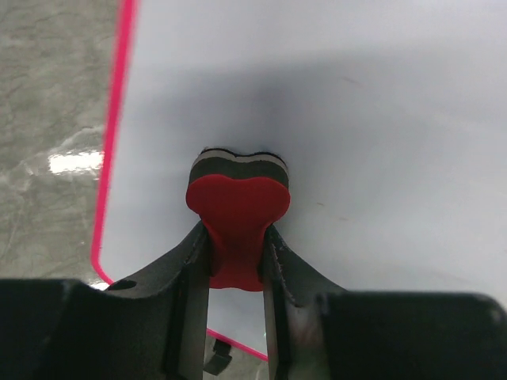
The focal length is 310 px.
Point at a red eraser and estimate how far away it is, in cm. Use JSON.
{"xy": [238, 210], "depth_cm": 12.0}
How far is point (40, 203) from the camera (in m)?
0.205
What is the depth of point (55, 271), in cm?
21.3
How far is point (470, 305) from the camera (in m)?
0.034
